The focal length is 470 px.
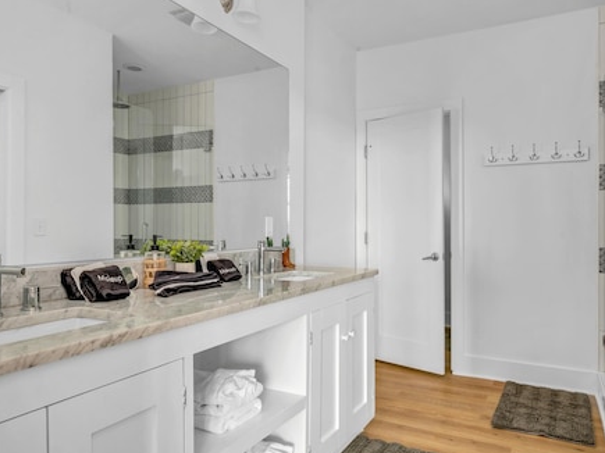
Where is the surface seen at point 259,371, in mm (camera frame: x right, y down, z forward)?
(-184, 632, 2038)

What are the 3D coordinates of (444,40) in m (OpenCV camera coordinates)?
(1.12, -1.45, 3.65)

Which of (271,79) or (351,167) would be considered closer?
(271,79)

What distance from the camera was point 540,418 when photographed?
8.76 feet

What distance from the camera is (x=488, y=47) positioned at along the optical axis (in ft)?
11.4

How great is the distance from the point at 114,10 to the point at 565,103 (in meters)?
2.89

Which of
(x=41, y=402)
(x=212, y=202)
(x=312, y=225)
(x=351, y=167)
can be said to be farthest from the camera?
(x=351, y=167)

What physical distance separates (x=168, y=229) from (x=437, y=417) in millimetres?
1896

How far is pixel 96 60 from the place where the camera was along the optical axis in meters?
1.79

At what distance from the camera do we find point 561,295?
3229mm

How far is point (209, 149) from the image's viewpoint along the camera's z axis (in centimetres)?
235

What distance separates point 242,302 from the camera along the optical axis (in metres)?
1.55

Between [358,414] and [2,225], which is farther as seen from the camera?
[358,414]

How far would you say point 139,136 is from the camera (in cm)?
194

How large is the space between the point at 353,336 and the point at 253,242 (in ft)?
2.56

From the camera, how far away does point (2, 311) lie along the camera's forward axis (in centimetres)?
135

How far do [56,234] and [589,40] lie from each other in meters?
3.43

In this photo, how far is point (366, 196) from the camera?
388cm

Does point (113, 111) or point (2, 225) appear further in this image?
point (113, 111)

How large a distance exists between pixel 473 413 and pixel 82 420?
2.44 meters

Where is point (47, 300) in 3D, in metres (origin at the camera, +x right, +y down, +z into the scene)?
(-0.83, 0.25, 1.58)

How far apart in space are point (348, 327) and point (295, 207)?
0.93 meters

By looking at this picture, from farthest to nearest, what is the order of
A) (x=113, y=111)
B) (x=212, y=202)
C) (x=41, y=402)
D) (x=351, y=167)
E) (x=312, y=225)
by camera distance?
(x=351, y=167), (x=312, y=225), (x=212, y=202), (x=113, y=111), (x=41, y=402)
